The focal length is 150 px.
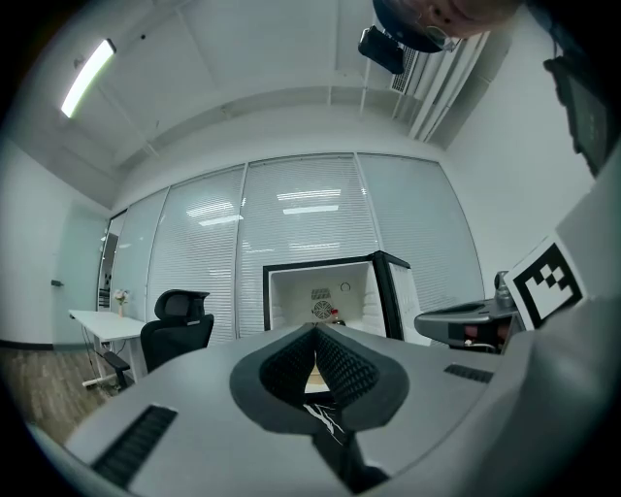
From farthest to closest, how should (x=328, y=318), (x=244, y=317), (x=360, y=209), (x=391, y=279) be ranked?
(x=360, y=209)
(x=244, y=317)
(x=328, y=318)
(x=391, y=279)

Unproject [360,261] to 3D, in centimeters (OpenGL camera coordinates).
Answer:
(17.5, -4.5, -51.7)

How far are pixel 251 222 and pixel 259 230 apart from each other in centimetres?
10.3

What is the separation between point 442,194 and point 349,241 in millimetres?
1137

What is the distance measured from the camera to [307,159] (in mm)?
1278

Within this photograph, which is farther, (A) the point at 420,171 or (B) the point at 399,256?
(A) the point at 420,171

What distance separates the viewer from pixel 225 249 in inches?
41.71

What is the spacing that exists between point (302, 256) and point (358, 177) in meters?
0.862

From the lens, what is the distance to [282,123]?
1.427m

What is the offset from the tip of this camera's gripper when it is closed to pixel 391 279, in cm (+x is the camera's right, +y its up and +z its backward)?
(26.1, -4.8, -34.8)

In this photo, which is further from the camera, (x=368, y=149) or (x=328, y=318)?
(x=368, y=149)

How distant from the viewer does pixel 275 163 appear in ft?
4.210

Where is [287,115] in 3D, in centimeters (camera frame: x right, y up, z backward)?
(-31.1, 169.7, -146.9)

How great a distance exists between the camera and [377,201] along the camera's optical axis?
1109 millimetres

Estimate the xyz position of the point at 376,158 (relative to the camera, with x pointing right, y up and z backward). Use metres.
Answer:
(0.636, 0.892, -1.238)

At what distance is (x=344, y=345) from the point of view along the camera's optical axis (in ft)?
0.253

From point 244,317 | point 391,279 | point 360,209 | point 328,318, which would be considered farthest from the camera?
point 360,209

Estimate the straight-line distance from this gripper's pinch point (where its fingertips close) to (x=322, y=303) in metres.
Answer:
0.584

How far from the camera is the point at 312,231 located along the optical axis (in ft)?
3.517

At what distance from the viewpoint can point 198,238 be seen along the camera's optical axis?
3.602 feet

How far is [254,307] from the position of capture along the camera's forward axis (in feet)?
3.099

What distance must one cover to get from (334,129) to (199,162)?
163.2cm

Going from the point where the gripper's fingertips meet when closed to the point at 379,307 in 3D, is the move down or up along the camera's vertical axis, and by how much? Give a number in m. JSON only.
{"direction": "down", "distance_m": 0.146}

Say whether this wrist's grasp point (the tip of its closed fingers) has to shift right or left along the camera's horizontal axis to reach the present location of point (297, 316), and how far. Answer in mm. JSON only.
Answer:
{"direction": "left", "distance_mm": 76}

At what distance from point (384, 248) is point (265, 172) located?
4.063ft

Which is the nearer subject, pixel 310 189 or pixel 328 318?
pixel 328 318

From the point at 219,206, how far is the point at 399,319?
1.496 metres
